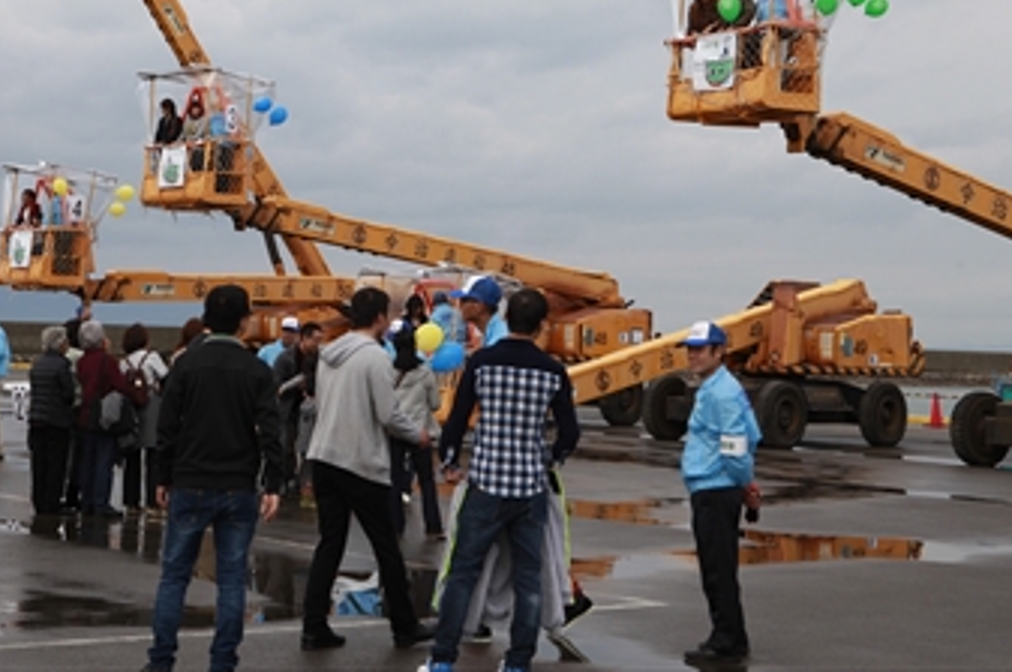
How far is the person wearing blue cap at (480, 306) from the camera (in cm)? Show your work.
Opposite edges: (478, 275), (486, 346)
True size ≈ 36.7 cm
Size in the image = √((486 - 478)² + (346 - 275)²) = 71 px
Focal length ≈ 1810 px
Distance from the camera = focal length × true size / size in the image = 1810 × 36.7 / 71 = 935.6 cm
